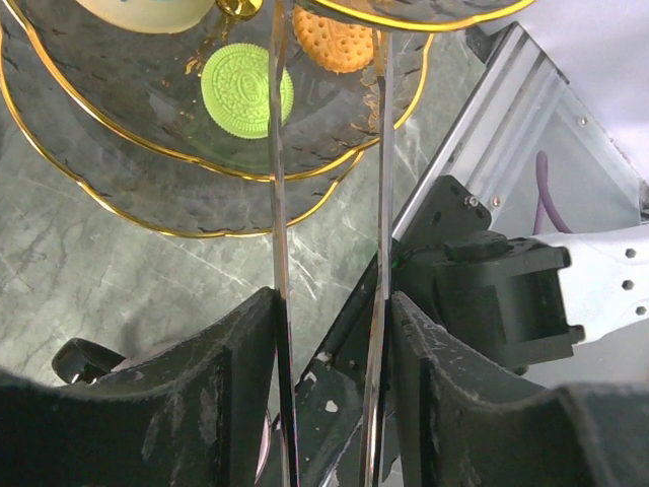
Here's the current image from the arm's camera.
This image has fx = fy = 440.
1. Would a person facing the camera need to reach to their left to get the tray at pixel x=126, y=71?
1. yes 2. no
2
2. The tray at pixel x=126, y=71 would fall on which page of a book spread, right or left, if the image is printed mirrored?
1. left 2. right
2
